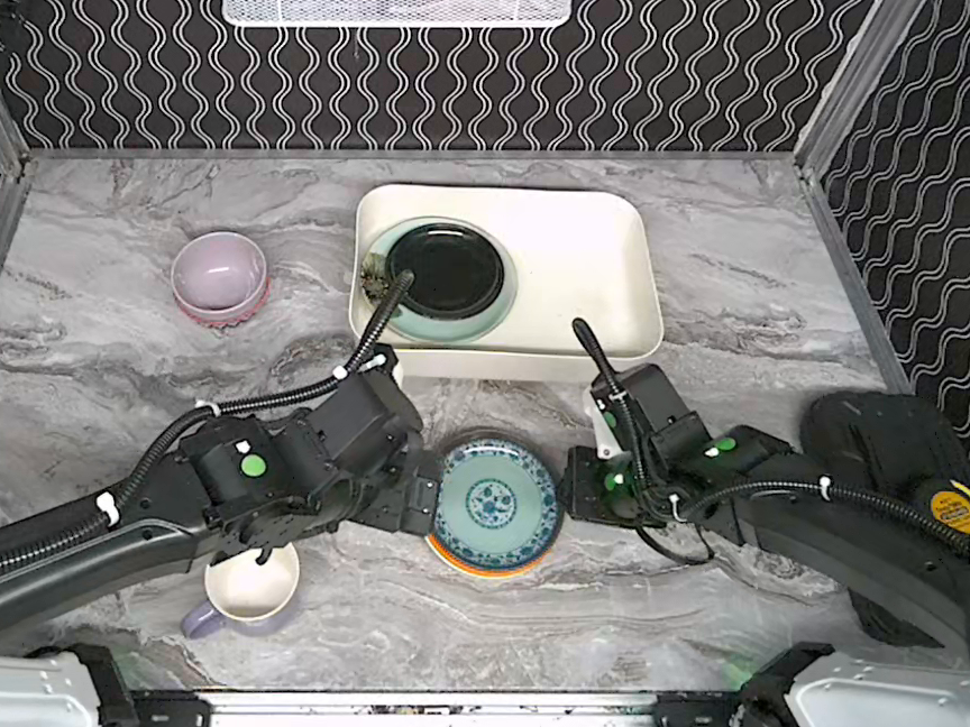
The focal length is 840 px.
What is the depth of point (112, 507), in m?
0.491
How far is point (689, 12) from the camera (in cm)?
108.8
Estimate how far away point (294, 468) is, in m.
0.580
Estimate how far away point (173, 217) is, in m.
1.154
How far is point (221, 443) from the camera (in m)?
0.544
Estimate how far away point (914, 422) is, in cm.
89.5
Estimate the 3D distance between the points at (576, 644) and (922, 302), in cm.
60.8
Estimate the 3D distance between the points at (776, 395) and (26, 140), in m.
1.081
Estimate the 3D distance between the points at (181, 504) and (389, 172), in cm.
75.9
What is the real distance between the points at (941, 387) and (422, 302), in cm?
61.4
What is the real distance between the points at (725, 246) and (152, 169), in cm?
80.6
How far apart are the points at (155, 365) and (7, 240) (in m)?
0.310
